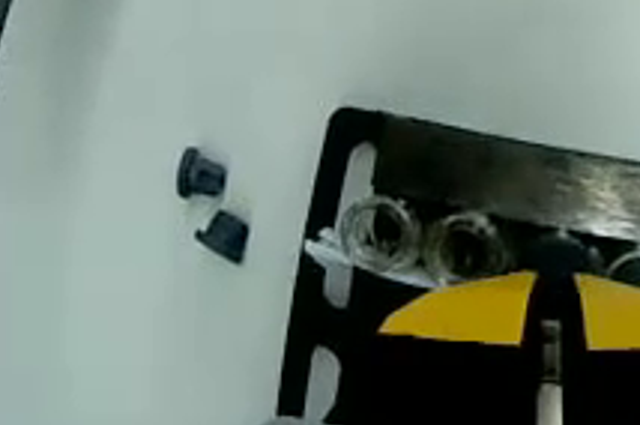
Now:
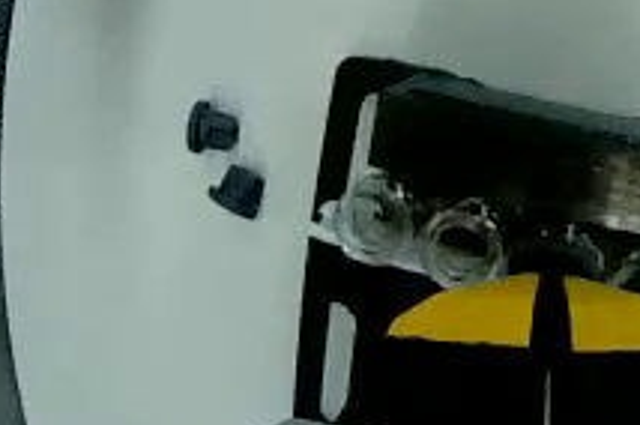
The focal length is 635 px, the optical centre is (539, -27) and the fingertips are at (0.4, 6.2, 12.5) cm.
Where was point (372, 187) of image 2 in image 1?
[375, 200]
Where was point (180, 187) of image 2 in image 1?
[165, 230]
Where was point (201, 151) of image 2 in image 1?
[189, 195]
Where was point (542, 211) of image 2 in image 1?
[533, 222]
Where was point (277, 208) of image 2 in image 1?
[261, 253]
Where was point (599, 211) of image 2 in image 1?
[588, 218]
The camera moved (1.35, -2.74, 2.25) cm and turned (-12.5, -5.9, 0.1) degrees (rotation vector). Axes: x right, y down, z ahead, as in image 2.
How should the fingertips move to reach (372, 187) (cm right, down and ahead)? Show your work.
Same point in image 1: (375, 200)
Lens distortion: large, but it mostly cancels out here
With the camera's turn undone = (375, 200) rotated by (12.5, 5.9, -0.1) degrees = (450, 50)
Parallax in y = 50 − 187 = -137 px
Pixels from centre = 50 − (-27) = 77 px
Depth = (focal length × move down − pixels from centre × move ahead) / parallax = (635 × (-2.74) − 77 × 2.25) / (-137) = (-1739.9 − 173.25) / (-137) = -1913.15 / (-137) = 14.0 cm
Right of the camera ≈ -3.9 cm
Down from the camera ≈ 5.0 cm
From the fingertips = (right, down, depth) − fingertips = (-3.9, 5.0, 14.0) − (0.4, 6.2, 12.5) = (-4.3, -1.2, 1.5) cm
Is that point where the fingertips would close? maybe
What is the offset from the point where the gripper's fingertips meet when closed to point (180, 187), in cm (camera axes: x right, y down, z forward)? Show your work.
Same point in image 1: (165, 230)
Lens distortion: too large to triangulate
Depth by eye ≈ 19.8 cm
Right of the camera ≈ -13.2 cm
Down from the camera ≈ 7.9 cm
From the fingertips = (right, down, depth) − fingertips = (-13.2, 7.9, 19.8) − (0.4, 6.2, 12.5) = (-13.6, 1.7, 7.3) cm
Is that point where the fingertips would close? no
